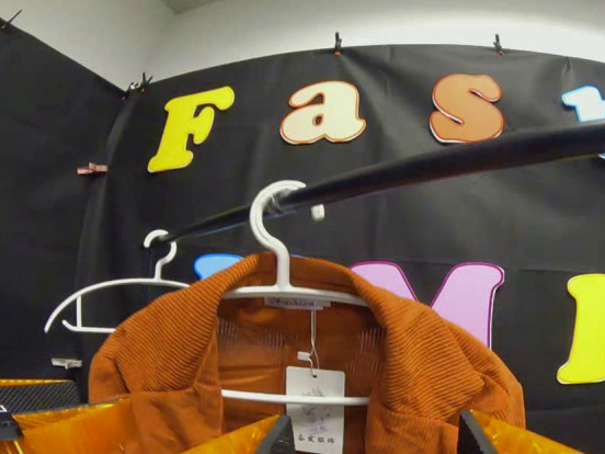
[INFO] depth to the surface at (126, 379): 24.4 cm
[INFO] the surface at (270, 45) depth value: 148.9 cm
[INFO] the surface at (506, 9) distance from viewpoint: 117.1 cm
